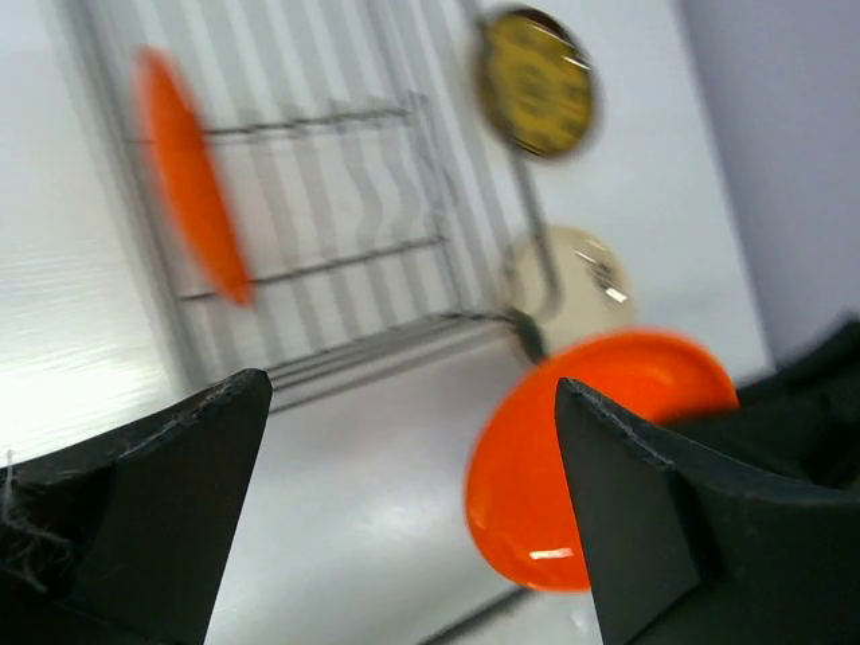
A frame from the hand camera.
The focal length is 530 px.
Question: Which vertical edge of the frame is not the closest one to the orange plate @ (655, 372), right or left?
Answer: Left.

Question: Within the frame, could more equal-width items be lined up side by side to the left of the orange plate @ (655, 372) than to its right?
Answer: Yes.

